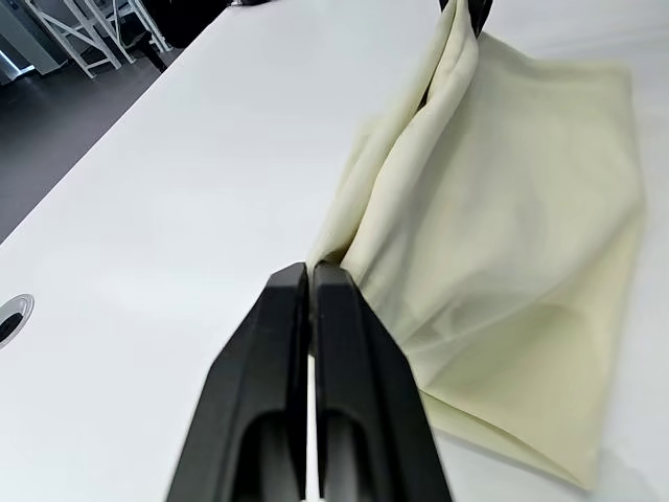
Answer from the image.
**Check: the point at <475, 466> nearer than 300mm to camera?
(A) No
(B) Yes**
B

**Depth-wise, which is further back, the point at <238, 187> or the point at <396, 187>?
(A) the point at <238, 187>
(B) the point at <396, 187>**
A

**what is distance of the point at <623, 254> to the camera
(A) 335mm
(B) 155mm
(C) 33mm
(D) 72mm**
B

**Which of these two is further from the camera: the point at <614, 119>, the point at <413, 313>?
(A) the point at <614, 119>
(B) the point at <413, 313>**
A

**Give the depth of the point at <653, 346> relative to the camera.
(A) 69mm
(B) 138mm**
B

